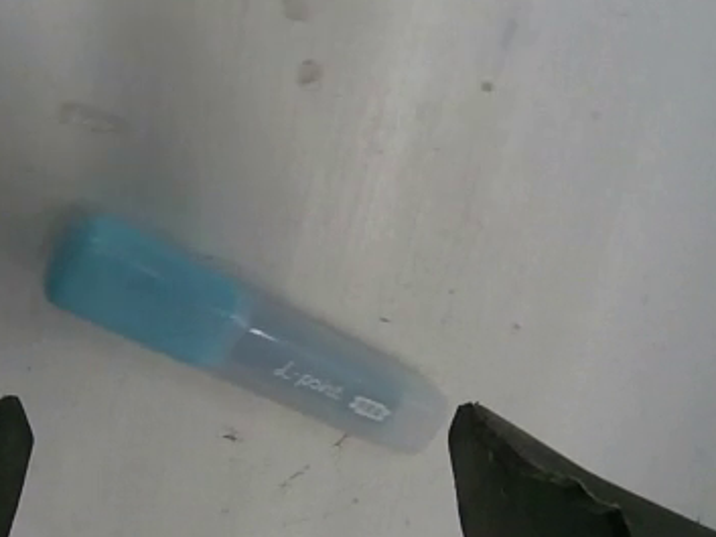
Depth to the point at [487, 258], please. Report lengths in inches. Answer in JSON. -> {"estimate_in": 8.9}
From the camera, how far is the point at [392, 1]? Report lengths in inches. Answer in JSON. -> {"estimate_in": 7.4}
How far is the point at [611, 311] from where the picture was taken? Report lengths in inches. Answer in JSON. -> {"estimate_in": 9.9}
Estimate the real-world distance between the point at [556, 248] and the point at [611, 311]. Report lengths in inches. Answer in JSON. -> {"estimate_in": 1.3}
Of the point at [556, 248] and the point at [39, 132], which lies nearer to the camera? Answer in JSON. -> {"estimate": "point at [39, 132]"}
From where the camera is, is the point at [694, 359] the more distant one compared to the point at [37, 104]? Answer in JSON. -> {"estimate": true}
